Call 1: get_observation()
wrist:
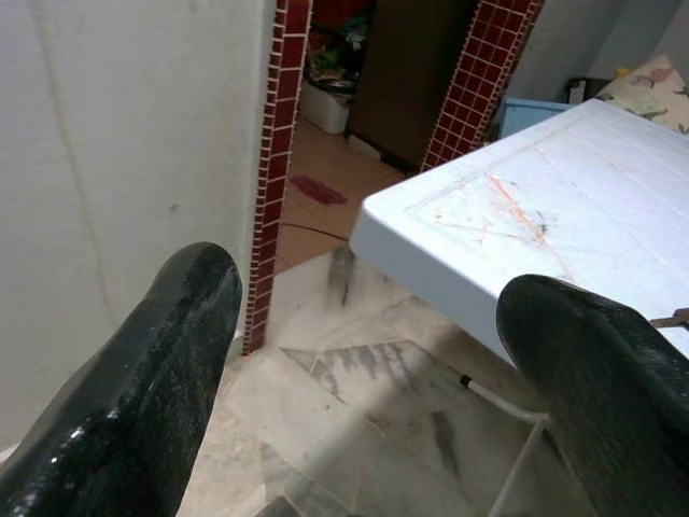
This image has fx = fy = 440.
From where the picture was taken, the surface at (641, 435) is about 61mm away.
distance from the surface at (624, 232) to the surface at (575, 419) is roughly 427mm
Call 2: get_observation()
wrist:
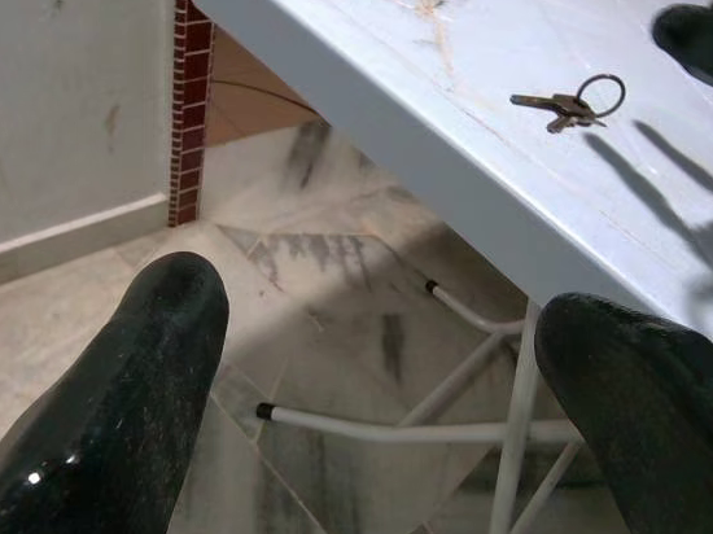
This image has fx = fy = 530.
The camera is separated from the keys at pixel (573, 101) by 319mm.
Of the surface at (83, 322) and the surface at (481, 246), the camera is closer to the surface at (481, 246).
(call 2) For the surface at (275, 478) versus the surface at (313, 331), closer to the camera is the surface at (275, 478).
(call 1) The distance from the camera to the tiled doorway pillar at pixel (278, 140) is 782mm.
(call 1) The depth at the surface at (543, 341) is 88mm.
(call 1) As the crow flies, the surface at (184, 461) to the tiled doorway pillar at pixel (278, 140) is 755mm.
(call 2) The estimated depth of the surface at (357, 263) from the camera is 1163mm.
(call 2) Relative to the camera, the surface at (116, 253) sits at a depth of 1004mm.
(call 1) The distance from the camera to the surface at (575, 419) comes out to 76mm.
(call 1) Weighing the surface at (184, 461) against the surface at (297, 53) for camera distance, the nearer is the surface at (184, 461).
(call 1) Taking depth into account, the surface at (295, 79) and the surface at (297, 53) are 41mm apart.
